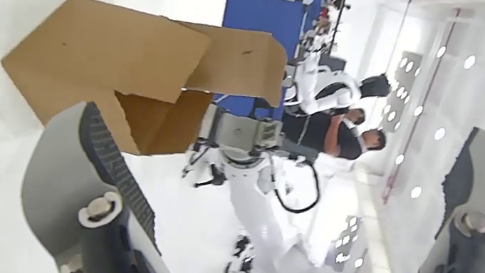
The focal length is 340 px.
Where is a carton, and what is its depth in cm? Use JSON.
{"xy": [151, 75], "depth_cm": 22.5}
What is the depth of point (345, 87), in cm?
256.3
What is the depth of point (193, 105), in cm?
31.4
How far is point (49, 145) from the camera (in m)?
0.089
